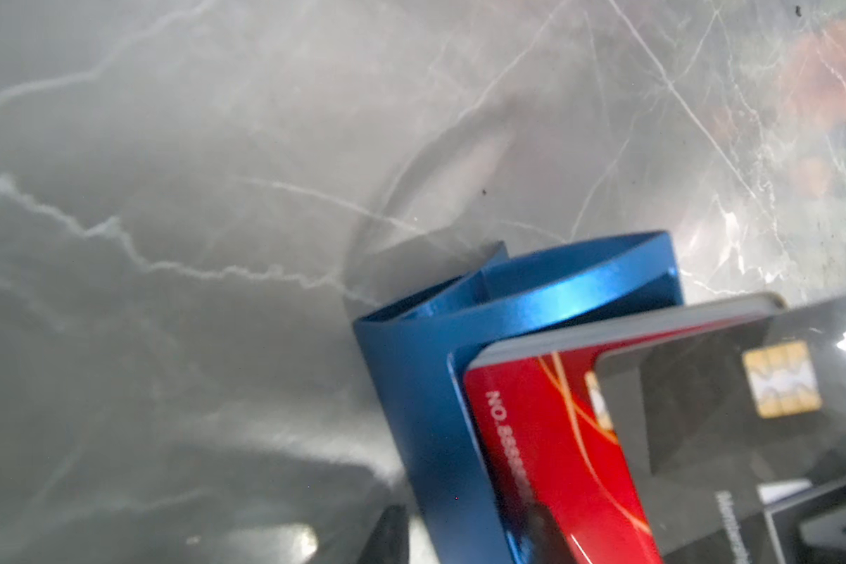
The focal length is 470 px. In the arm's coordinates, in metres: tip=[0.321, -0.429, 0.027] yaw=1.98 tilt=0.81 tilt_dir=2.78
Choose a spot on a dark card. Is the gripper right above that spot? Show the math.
Dark card: pixel (843, 421)
Going straight down, the gripper lands at: (465, 533)
Gap right in the picture: about 0.027 m
Gap up in the picture: about 0.027 m
Picture right, in the arm's axes = (cos(yaw), sin(yaw)) = (cos(1.98), sin(1.98)) = (-0.398, 0.917)
Picture up, in the arm's axes = (-sin(yaw), cos(yaw)) = (-0.917, -0.398)
Move = gap right * picture right + gap up * picture up = 0.027 * (-0.398, 0.917) + 0.027 * (-0.917, -0.398) = (-0.036, 0.014) m
Goal = tip + move = (0.321, -0.429) + (-0.036, 0.014) = (0.285, -0.415) m
Distance to move = sqrt((-0.036)^2 + 0.014^2) = 0.039 m
Lined up (within 0.02 m)? 0.039 >= 0.02, so no
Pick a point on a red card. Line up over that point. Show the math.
Red card: pixel (556, 458)
Going straight down, the gripper lands at: (465, 533)
Gap right in the picture: about 0.003 m
Gap up in the picture: about 0.018 m
Picture right, in the arm's axes = (cos(yaw), sin(yaw)) = (cos(1.98), sin(1.98)) = (-0.398, 0.917)
Picture up, in the arm's axes = (-sin(yaw), cos(yaw)) = (-0.917, -0.398)
Move = gap right * picture right + gap up * picture up = 0.003 * (-0.398, 0.917) + 0.018 * (-0.917, -0.398) = (-0.018, -0.004) m
Goal = tip + move = (0.321, -0.429) + (-0.018, -0.004) = (0.303, -0.433) m
Distance to move = sqrt((-0.018)^2 + (-0.004)^2) = 0.018 m
Lined up already (within 0.02 m)? 0.018 < 0.02, so yes
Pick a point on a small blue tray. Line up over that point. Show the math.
Small blue tray: pixel (440, 362)
Going straight down, the gripper lands at: (465, 533)
Gap right in the picture: about -0.013 m
Gap up in the picture: about 0.033 m
Picture right, in the arm's axes = (cos(yaw), sin(yaw)) = (cos(1.98), sin(1.98)) = (-0.398, 0.917)
Picture up, in the arm's axes = (-sin(yaw), cos(yaw)) = (-0.917, -0.398)
Move = gap right * picture right + gap up * picture up = -0.013 * (-0.398, 0.917) + 0.033 * (-0.917, -0.398) = (-0.025, -0.025) m
Goal = tip + move = (0.321, -0.429) + (-0.025, -0.025) = (0.296, -0.454) m
Distance to move = sqrt((-0.025)^2 + (-0.025)^2) = 0.035 m
Lined up already (within 0.02 m)? 0.035 >= 0.02, so no
